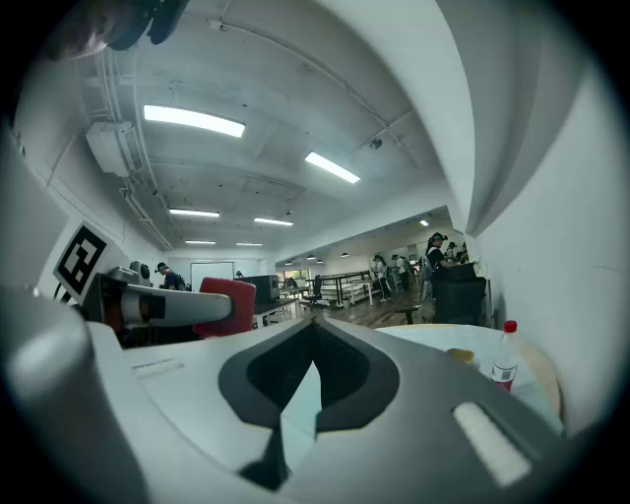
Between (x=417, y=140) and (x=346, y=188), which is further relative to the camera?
(x=346, y=188)

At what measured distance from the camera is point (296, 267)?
5.866m

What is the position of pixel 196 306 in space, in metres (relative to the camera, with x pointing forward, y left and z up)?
(0.115, 0.114, -0.056)

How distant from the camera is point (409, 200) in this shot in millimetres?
3057

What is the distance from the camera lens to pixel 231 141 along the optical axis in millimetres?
2089

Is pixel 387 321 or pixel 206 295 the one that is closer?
pixel 206 295

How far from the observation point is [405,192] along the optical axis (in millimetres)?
3120

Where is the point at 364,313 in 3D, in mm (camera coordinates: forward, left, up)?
(3512, -1266, -1666)

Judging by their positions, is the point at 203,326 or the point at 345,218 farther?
the point at 345,218

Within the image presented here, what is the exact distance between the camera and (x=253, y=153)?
2.449m

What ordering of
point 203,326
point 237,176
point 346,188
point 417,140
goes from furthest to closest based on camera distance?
point 346,188 → point 237,176 → point 417,140 → point 203,326

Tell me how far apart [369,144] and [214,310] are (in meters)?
3.089

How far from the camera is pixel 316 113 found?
169.7 centimetres

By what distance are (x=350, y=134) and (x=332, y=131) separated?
32.3 cm

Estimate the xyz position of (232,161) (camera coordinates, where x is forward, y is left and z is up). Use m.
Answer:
(2.575, 1.694, 1.782)

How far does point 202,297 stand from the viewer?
121 millimetres

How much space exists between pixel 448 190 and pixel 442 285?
2433mm

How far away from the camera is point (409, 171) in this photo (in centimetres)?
304.6

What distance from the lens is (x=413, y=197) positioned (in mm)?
2968

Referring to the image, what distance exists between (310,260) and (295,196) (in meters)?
2.683

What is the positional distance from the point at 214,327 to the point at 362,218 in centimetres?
428.8

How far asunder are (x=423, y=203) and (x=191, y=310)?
3.849 meters

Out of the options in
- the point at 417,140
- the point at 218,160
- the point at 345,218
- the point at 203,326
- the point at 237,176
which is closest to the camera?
the point at 203,326
